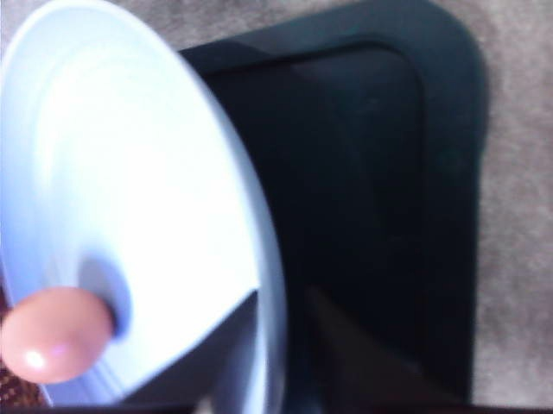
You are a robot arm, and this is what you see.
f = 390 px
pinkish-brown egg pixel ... (54, 334)
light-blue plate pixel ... (130, 155)
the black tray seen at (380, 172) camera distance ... 104mm
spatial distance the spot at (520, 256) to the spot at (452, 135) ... 32mm
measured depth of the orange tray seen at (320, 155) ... Not in the image
